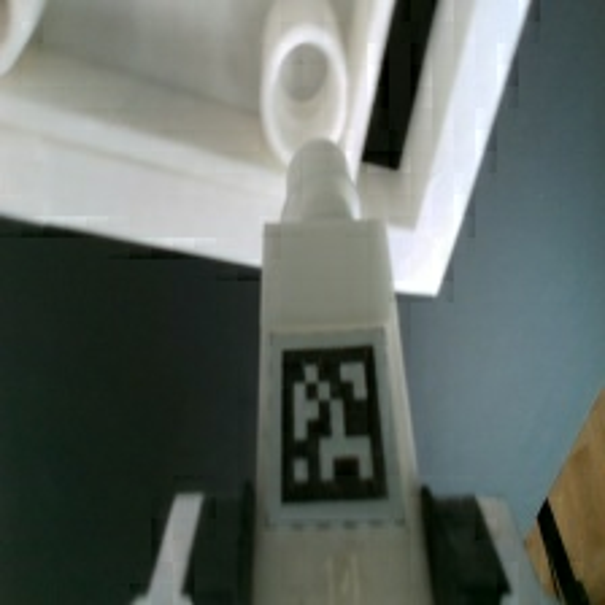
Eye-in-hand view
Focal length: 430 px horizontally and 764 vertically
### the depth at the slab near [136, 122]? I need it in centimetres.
16.4 cm

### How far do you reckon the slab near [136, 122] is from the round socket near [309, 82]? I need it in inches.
2.8 in

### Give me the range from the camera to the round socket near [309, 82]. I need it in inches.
7.3 in

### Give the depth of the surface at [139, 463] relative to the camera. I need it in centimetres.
26.9 cm

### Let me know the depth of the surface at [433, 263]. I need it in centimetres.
19.5 cm

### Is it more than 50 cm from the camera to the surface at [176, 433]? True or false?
false

